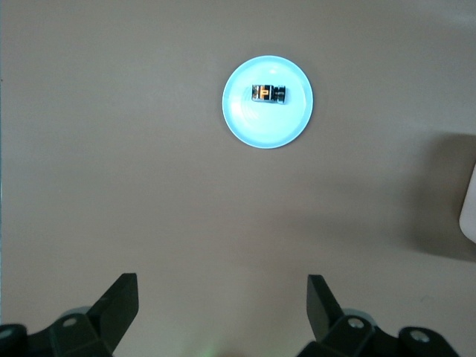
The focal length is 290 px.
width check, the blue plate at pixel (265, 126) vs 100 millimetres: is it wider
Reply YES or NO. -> YES.
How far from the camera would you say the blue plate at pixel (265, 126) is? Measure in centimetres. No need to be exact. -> About 61 centimetres.
